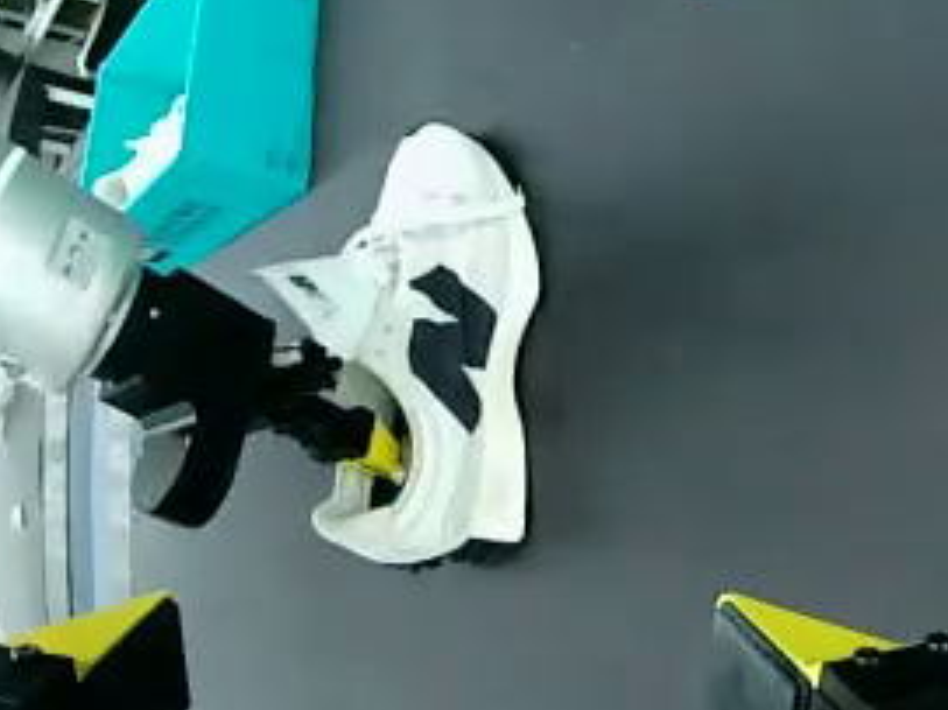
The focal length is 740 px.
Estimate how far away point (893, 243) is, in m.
0.302
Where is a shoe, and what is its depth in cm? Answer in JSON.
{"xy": [428, 299], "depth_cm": 43.8}
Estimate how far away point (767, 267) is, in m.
0.351
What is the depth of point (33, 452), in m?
1.535
